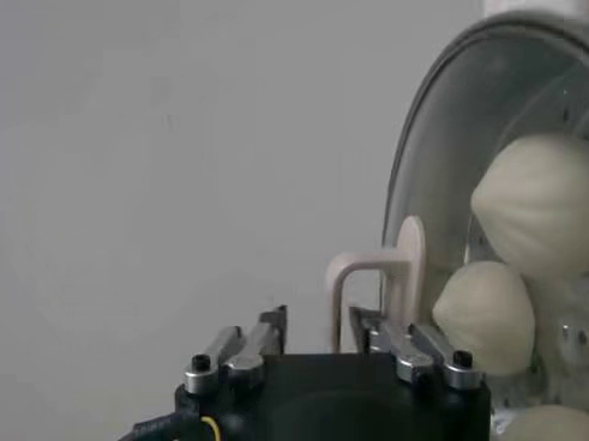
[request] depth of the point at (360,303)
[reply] 51.7 centimeters.
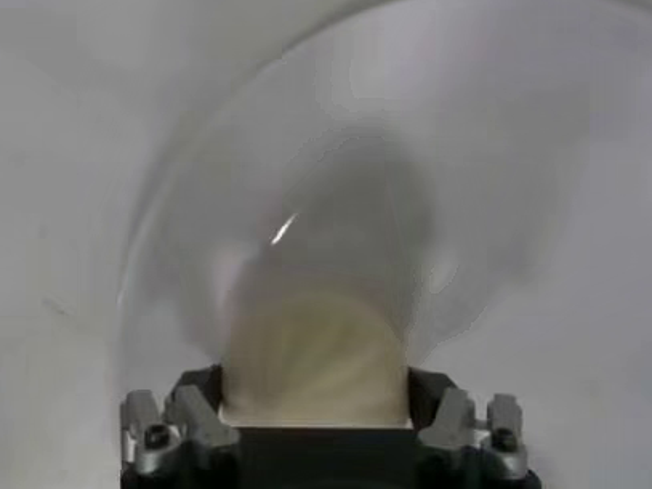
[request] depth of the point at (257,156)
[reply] 22.0 centimeters.
